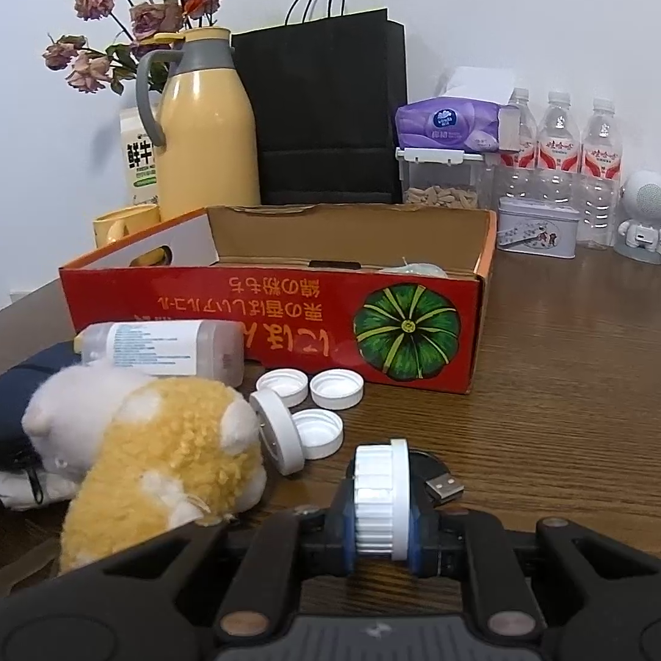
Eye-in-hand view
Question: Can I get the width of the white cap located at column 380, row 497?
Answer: 1.4 centimeters

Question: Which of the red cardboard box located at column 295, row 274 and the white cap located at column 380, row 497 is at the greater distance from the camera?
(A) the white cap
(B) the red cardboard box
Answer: B

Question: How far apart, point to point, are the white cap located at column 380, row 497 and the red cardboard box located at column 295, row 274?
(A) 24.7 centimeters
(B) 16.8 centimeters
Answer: B

